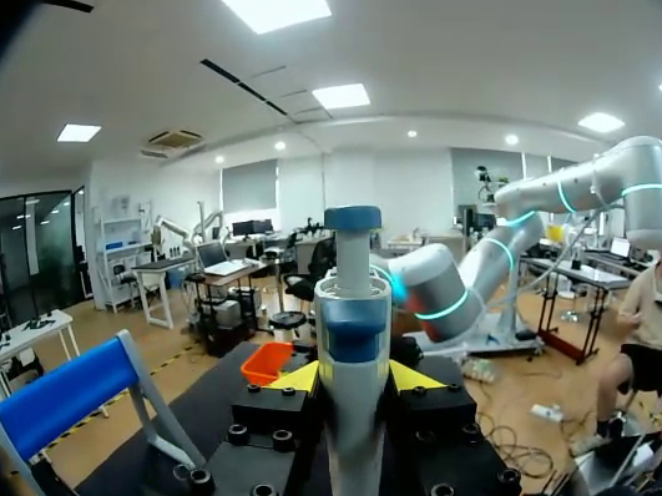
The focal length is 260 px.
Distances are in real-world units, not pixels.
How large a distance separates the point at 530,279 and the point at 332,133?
4.33 metres

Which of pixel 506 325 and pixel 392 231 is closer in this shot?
pixel 506 325

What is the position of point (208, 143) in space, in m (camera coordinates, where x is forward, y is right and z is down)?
(4.114, -2.198, -1.871)

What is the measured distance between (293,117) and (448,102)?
2.15 metres

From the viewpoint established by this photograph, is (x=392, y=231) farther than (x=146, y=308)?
Yes

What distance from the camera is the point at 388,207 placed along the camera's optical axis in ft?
16.94

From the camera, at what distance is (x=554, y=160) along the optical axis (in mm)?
4089

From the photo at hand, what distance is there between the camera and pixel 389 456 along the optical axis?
1.138 feet

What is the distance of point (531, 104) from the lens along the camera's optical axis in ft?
7.29

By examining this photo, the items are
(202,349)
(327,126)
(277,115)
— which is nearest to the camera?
(202,349)

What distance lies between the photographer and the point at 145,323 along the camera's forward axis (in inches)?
110.03

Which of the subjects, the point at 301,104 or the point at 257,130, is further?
the point at 257,130

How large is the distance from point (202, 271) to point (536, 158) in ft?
20.82

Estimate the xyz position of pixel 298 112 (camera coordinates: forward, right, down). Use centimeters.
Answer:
(334.3, -47.9, -189.3)

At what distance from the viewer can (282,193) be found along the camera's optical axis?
5.78 m

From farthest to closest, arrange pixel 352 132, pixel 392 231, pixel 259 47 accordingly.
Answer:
pixel 392 231
pixel 352 132
pixel 259 47

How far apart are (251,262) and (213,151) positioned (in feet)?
9.73

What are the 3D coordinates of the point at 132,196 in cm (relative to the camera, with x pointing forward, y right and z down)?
(385.8, -371.9, -102.0)

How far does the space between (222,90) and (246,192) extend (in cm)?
380.8

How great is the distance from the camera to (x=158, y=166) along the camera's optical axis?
4.42 meters

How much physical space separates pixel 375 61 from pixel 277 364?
2.54 m

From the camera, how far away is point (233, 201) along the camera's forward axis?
20.161ft

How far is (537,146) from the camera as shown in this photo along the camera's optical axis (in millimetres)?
3615
